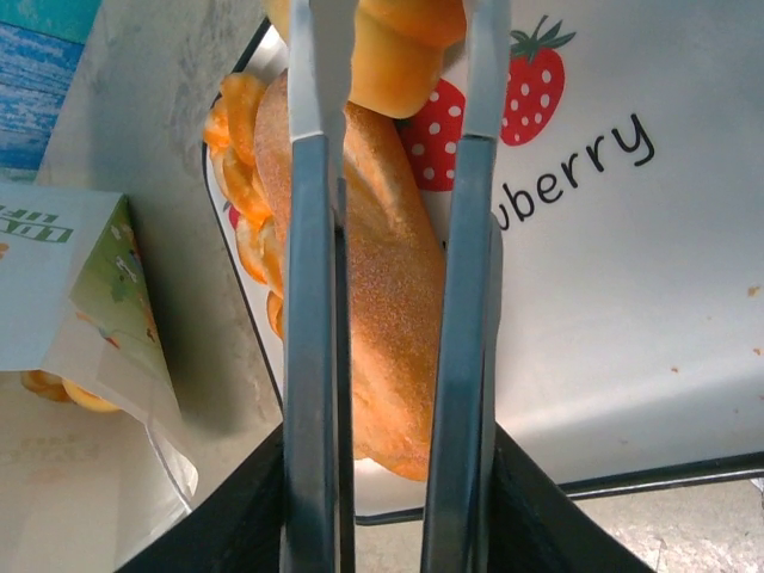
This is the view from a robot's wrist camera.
Moving the strawberry-print tray at pixel [629, 179] the greatest distance sideways to touch a side border, which border, left or right, would it touch? Answer: Left
Would a gripper starting at the left edge of the image have less or more risk of hitting the strawberry-print tray at pixel [629, 179] than one at the right edge? Answer: Less
